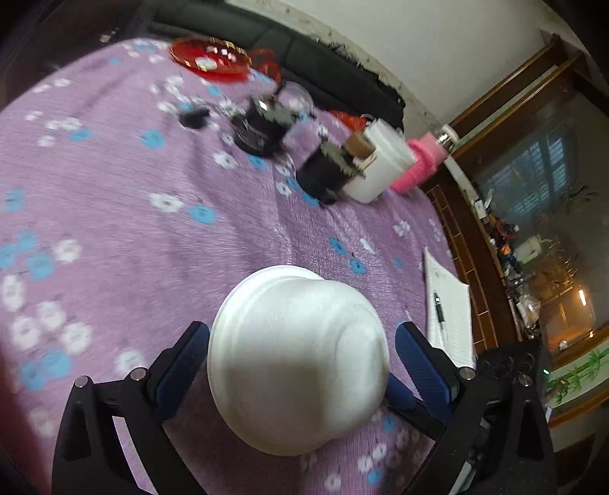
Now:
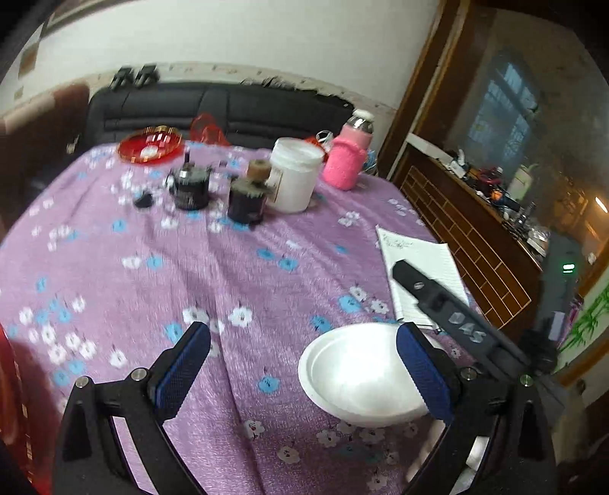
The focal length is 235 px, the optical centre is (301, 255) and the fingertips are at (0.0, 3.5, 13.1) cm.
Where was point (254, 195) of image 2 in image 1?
[346, 171]
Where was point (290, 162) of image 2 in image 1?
[392, 155]
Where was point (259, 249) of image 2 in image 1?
[330, 238]
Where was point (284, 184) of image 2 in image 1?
[370, 171]
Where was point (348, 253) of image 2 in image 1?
[402, 269]
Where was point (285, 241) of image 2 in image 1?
[359, 239]
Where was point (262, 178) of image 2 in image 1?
[356, 156]
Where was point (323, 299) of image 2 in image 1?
[382, 318]
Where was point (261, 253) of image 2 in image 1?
[334, 244]
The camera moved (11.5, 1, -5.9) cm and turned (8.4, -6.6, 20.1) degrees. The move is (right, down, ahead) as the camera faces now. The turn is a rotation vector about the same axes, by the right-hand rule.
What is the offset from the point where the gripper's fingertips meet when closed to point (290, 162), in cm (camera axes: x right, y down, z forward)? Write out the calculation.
Match in image 1: (392, 155)
Lens distortion: large, but it has little effect on this depth
With the camera's turn undone = (392, 155) rotated by (-8.4, 6.6, -20.1) degrees = (383, 161)
Shift in x = 383 − 290 = 93 px
Pixels from centre = 383 − 301 = 82 px
Depth = (focal length × move right − pixels from centre × move ahead) ÷ shift = (235 × 11.5 − 82 × (-5.9)) ÷ 93 = (2702.5 − (-483.8)) ÷ 93 = 3186.3 ÷ 93 = 34.3 cm
Right of the camera ≈ -1.7 cm
Down from the camera ≈ -14.4 cm
Offset = (right, down, depth) − fingertips = (-1.7, -14.4, 34.3) − (0.0, 3.5, 13.1) = (-1.7, -17.9, 21.2) cm
Would closing now pinch that exact spot? no
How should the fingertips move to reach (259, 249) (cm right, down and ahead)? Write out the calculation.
Match in image 1: (330, 238)
Lens distortion: small
With the camera's turn undone = (330, 238) rotated by (-8.4, 6.6, -20.1) degrees = (356, 258)
Shift in x = 356 − 259 = 97 px
Pixels from centre = 356 − 301 = 55 px
Depth = (focal length × move right − pixels from centre × move ahead) ÷ shift = (235 × 11.5 − 55 × (-5.9)) ÷ 97 = (2702.5 − (-324.5)) ÷ 97 = 3027 ÷ 97 = 31.2 cm
Right of the camera ≈ -5.7 cm
Down from the camera ≈ -0.9 cm
Offset = (right, down, depth) − fingertips = (-5.7, -0.9, 31.2) − (0.0, 3.5, 13.1) = (-5.7, -4.4, 18.1) cm
Would closing now pinch that exact spot? no
